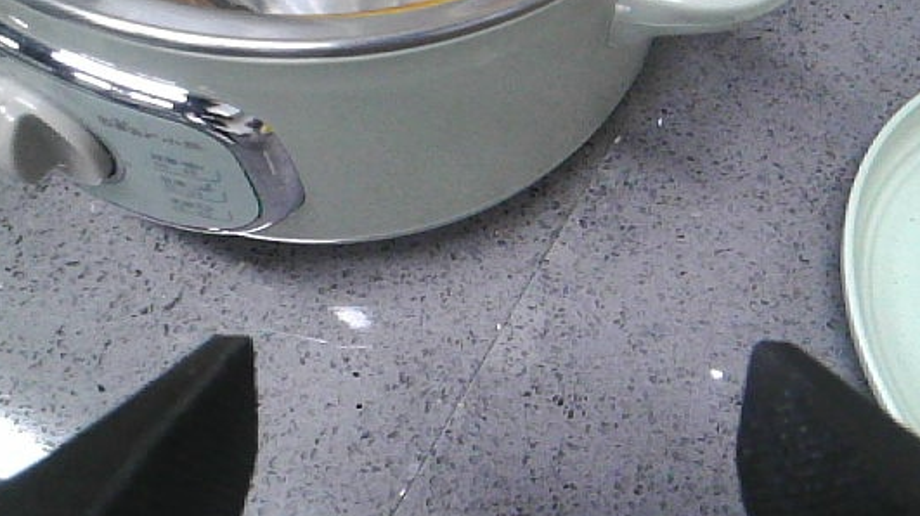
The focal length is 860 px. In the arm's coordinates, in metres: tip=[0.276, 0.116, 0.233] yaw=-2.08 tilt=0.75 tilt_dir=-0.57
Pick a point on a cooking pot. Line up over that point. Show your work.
Cooking pot: pixel (155, 51)
Going straight down, the gripper lands at: (466, 475)
Offset right in the picture ≈ -0.075 m
Offset up in the picture ≈ 0.082 m
Picture right, in the arm's axes = (cos(yaw), sin(yaw)) = (cos(-2.08), sin(-2.08)) = (-0.487, -0.873)
Picture up, in the arm's axes = (-sin(yaw), cos(yaw)) = (0.873, -0.487)
Move = offset right × picture right + offset up × picture up = -0.075 × (-0.487, -0.873) + 0.082 × (0.873, -0.487) = (0.108, 0.026) m
Goal = tip + move = (0.276, 0.116) + (0.108, 0.026) = (0.384, 0.142) m
Distance to move = √(0.108² + 0.026²) = 0.111 m
Already lined up (within 0.02 m)? 0.111 ≥ 0.02, so no
